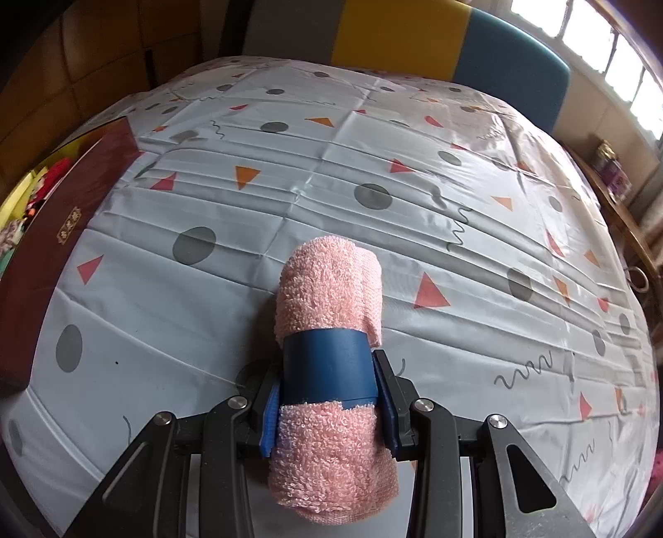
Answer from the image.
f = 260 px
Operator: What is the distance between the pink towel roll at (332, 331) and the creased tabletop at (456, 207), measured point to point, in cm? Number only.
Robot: 17.3
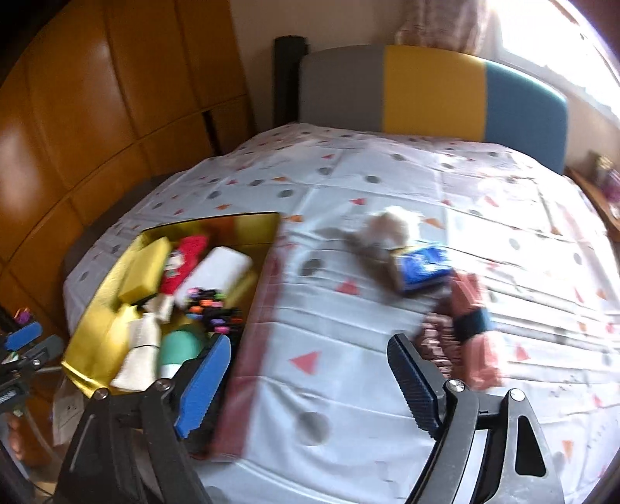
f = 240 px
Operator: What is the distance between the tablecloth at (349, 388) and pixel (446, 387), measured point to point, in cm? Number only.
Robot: 13.9
